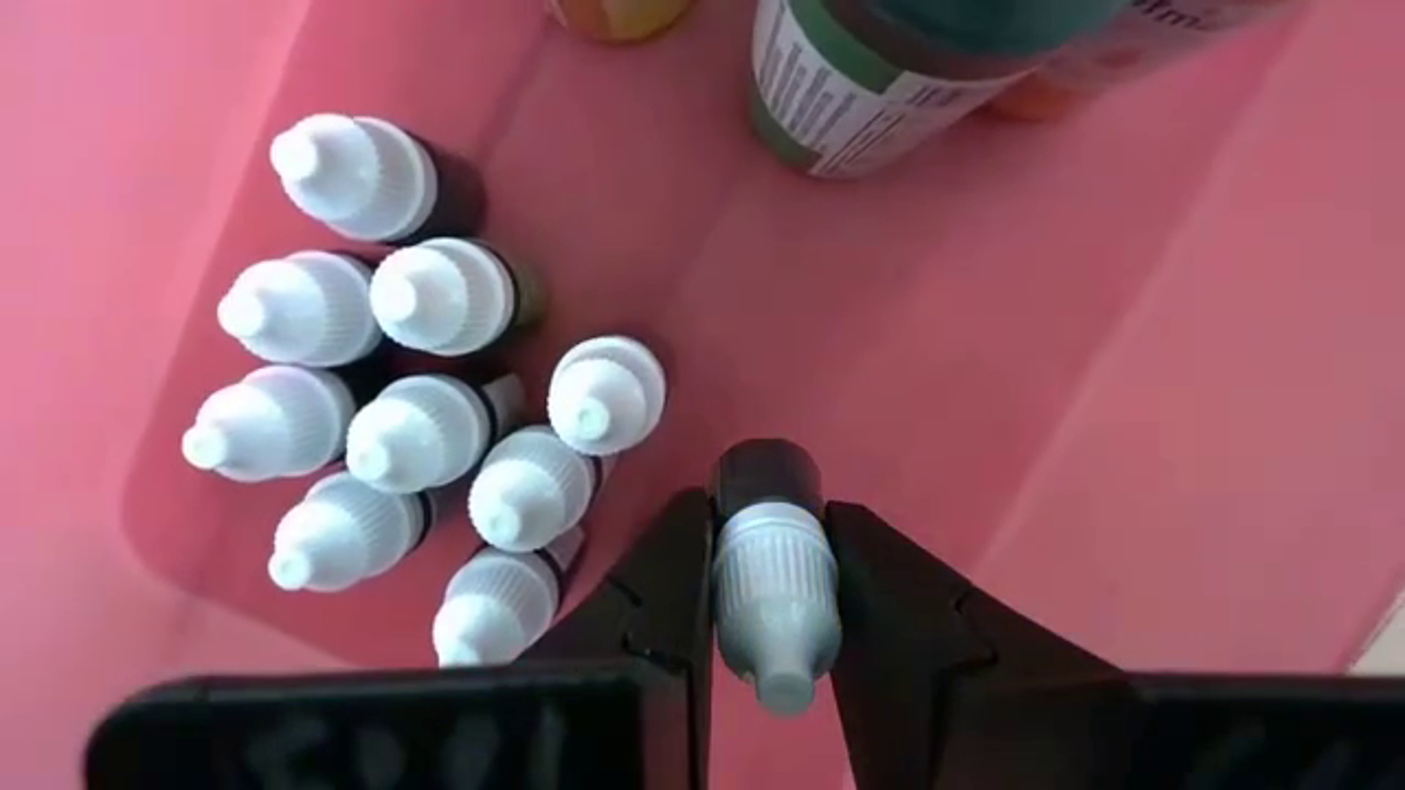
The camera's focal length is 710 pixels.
- I need the width of the food coloring bottles @ (420, 429).
- around 2 cm
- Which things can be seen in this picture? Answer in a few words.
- White-capped bottles, larger containers, black gripper, pinkish-red surface
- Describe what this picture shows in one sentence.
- A black gripper holds a small white-capped bottle above a pinkish-red surface, with a cluster of similar bottles to the left and larger containers at the top.
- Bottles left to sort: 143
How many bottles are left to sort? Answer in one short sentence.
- There are 143 bottles left to sort.
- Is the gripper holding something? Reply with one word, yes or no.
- Yes
- depth check: the small bottle @ (769, 576) vs the food coloring bottles @ (420, 429), which is farther
- the food coloring bottles
